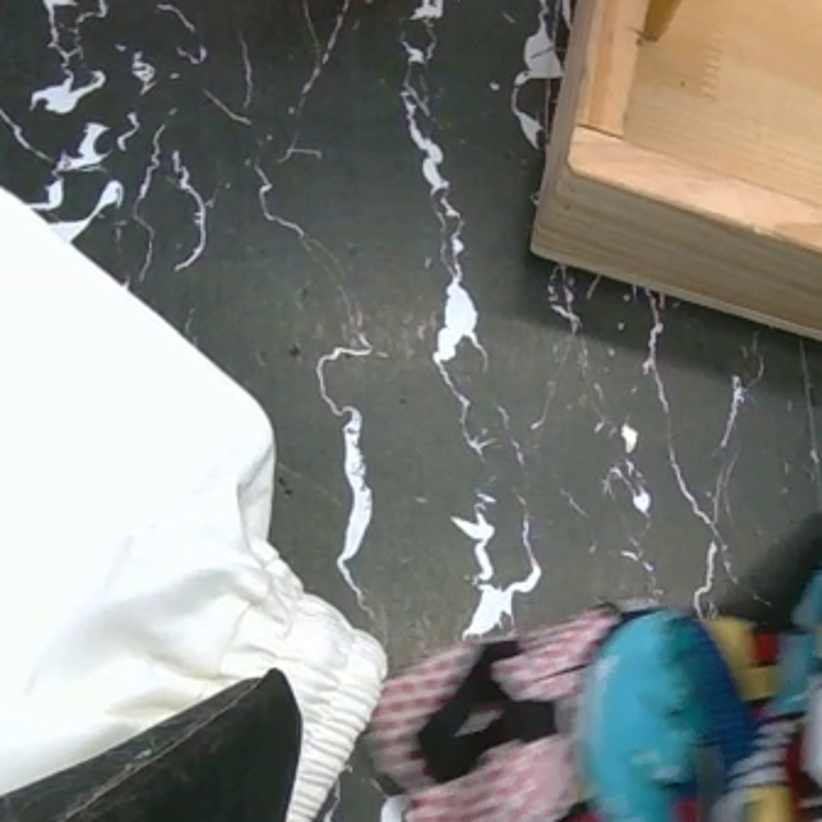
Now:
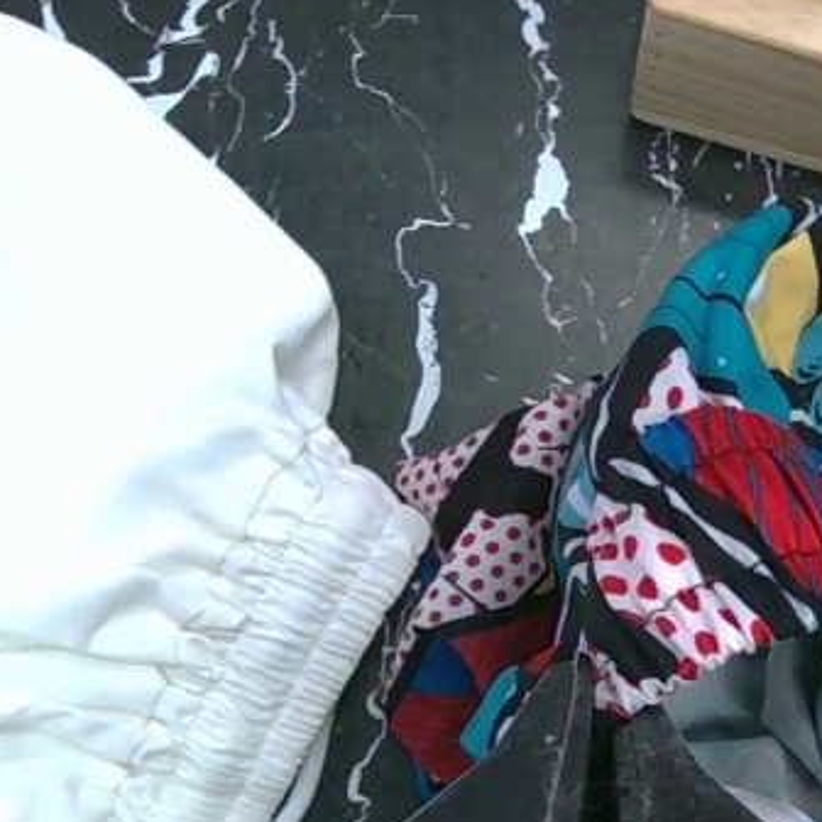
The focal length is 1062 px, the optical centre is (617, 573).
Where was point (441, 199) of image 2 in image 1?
[358, 329]
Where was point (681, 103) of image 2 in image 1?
[581, 245]
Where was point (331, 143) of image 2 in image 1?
[245, 273]
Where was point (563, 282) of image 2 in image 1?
[479, 407]
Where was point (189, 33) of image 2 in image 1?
[89, 160]
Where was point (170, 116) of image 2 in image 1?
[77, 243]
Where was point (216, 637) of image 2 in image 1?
hidden
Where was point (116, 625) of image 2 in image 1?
hidden
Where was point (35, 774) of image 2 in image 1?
out of view
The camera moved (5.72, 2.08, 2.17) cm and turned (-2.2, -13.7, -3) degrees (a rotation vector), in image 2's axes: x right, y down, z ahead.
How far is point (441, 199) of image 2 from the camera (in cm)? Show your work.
Same point in image 1: (358, 329)
Lens distortion: small
Without the rotation = (358, 329) rotated by (2.2, 13.7, 3) degrees = (629, 286)
Disparity in x = 629 - 441 = 188 px
Pixels from centre = 629 - 617 = 12 px
Depth = (focal length · move right - pixels from centre · move ahead) / disparity = (1062 · 5.72 - 12 · 2.17) / 188 = (6074.64 - 26.04) / 188 = 6048.6 / 188 = 32.2 cm
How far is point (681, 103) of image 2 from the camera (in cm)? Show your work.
Same point in image 1: (581, 245)
Lens distortion: small
Without the rotation = (581, 245) rotated by (2.2, 13.7, 3) degrees = (858, 197)
Disparity in x = 858 - 681 = 177 px
Pixels from centre = 858 - 617 = 241 px
Depth = (focal length · move right - pixels from centre · move ahead) / disparity = (1062 · 5.72 - 241 · 2.17) / 177 = (6074.64 - 522.97) / 177 = 5551.67 / 177 = 31.4 cm
